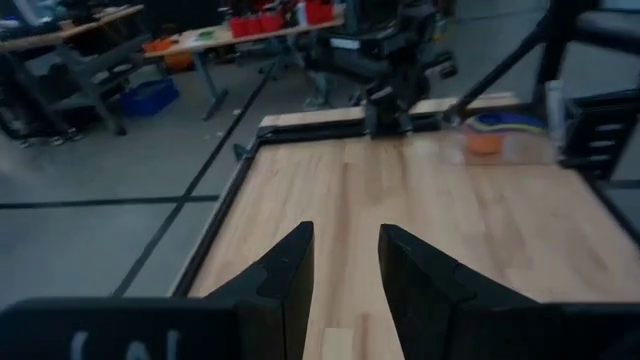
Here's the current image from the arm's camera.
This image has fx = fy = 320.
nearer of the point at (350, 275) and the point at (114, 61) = point at (350, 275)
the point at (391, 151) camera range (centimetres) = 81
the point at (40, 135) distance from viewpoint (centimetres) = 349
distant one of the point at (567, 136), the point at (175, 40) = point at (175, 40)
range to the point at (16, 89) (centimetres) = 318
